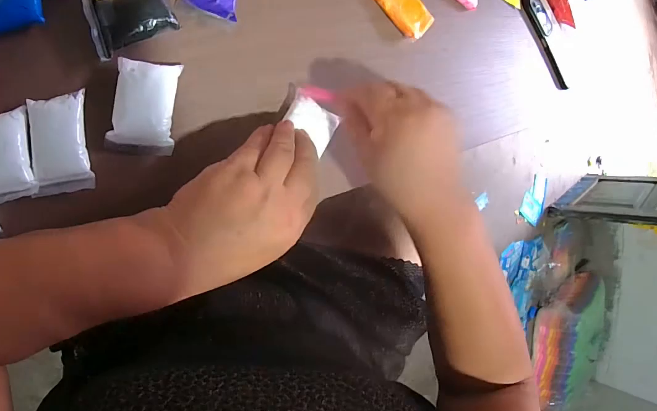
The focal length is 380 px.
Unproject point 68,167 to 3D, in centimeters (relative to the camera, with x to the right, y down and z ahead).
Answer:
(-18.6, -2.6, 22.7)

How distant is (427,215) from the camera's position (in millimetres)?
269

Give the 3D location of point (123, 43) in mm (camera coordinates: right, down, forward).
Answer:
(-153, -122, 239)

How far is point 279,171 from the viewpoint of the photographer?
248 millimetres

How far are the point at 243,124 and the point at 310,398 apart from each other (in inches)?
8.57

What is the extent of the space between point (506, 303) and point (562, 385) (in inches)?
74.84

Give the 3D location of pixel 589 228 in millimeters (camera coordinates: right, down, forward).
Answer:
(1392, 137, 1676)

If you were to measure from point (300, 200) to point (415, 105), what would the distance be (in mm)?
105

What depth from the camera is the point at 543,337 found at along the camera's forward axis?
1.62 metres

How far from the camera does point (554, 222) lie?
1.66 m

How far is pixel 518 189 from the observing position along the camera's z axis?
1.50 metres

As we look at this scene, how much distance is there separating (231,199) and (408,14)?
0.28 m

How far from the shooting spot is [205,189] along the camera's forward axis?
0.23 metres

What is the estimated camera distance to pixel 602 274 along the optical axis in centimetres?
163.3

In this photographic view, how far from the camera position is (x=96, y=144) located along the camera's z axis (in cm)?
24.6

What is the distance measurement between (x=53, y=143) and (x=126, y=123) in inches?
2.31

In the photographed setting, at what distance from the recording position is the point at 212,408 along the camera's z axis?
0.19 meters
